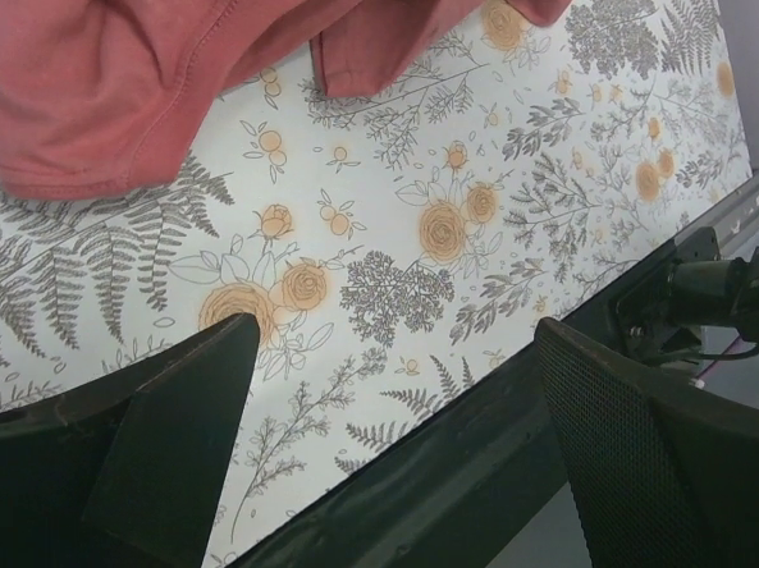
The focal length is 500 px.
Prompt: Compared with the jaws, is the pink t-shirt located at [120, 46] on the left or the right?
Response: left

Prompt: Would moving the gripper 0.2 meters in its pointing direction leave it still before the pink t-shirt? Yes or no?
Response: no

